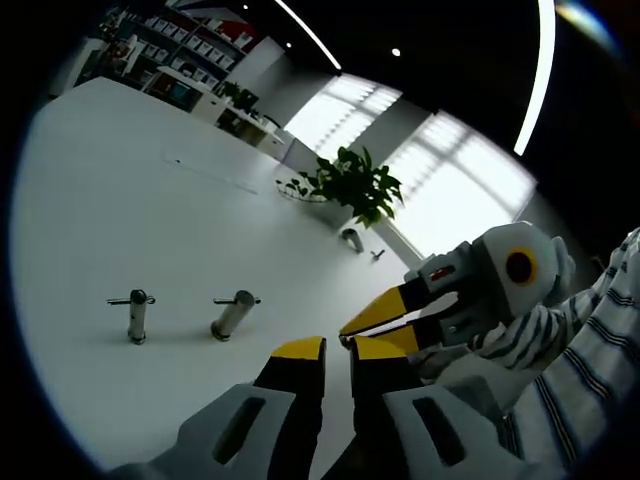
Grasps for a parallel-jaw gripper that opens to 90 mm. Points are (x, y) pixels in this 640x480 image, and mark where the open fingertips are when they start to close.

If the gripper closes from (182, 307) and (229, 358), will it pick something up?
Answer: No

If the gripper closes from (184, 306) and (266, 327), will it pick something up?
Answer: Yes

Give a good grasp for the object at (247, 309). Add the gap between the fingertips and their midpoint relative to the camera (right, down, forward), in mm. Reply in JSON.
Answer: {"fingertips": [[211, 294], [251, 340]], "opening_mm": 60, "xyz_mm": [-99, 70, 178]}

